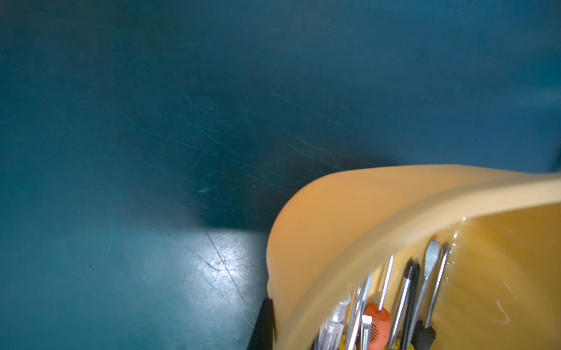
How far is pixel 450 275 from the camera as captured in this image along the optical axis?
134mm

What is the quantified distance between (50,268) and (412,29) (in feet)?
0.751

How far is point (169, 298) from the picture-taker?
0.120 m

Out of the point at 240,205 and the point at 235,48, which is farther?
the point at 240,205

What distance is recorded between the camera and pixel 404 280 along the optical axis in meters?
0.136

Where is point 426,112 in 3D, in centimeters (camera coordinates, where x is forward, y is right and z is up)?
(12.6, 9.5, 3.9)

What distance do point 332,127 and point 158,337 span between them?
16.5 cm

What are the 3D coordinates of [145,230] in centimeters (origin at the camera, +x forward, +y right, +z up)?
(10.7, -7.3, -2.7)

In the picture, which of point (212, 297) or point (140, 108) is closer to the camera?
point (140, 108)

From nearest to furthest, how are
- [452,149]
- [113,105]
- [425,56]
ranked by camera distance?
[113,105]
[425,56]
[452,149]

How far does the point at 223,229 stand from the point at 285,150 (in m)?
0.057

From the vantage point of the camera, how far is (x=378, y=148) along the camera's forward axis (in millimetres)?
125

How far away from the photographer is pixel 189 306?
0.408 ft

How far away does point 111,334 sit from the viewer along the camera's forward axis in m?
0.118

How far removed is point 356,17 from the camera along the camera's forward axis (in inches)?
4.02

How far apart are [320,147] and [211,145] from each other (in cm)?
6.1

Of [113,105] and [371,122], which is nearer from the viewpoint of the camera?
[113,105]

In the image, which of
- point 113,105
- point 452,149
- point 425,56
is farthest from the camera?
point 452,149

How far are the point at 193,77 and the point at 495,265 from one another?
7.71 inches

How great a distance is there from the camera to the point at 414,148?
0.430ft

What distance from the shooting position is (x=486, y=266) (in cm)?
11.9

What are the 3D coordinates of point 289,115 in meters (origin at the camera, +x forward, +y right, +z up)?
(0.108, 0.005, 0.031)

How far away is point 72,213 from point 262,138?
10.1 cm
